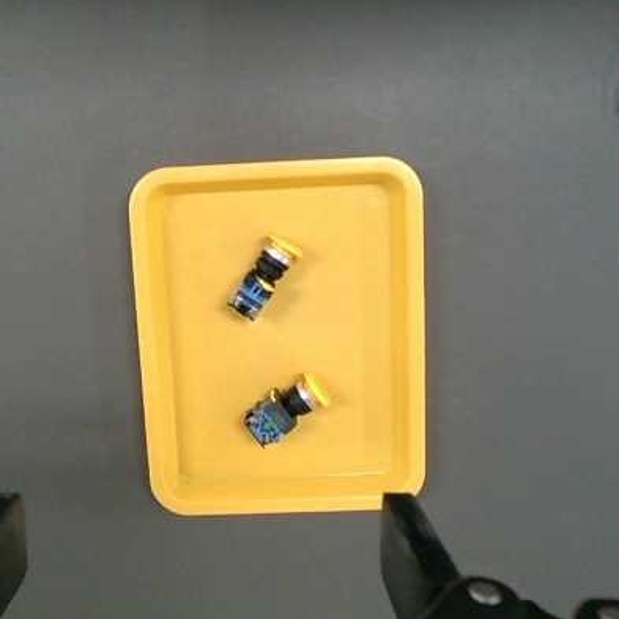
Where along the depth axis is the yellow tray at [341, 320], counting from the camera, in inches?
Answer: 23.2
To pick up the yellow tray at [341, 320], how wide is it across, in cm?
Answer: 26.5
